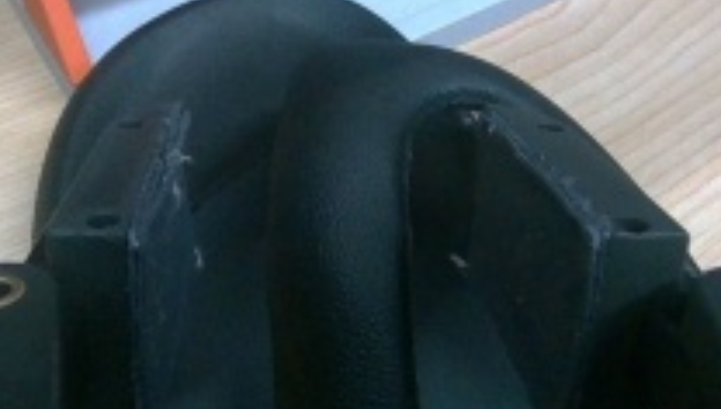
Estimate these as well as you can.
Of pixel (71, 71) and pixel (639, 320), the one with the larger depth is pixel (71, 71).
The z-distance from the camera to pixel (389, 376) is 3.6 inches.
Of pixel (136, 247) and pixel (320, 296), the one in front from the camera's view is pixel (136, 247).
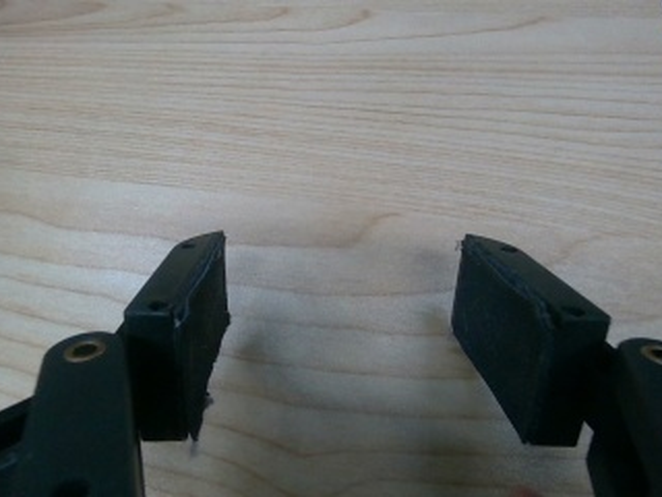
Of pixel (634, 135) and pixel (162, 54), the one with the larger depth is pixel (162, 54).
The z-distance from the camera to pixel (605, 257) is 4.9 inches.
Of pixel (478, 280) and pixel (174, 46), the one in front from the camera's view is pixel (478, 280).
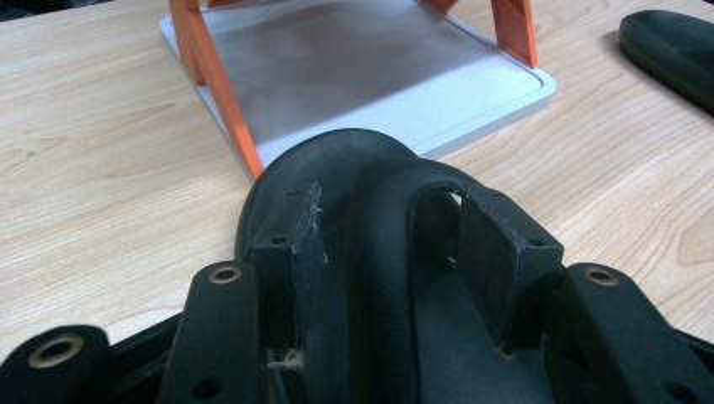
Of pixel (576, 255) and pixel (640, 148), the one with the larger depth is pixel (640, 148).
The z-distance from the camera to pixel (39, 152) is 9.2 inches.
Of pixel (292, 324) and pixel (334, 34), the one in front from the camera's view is pixel (292, 324).
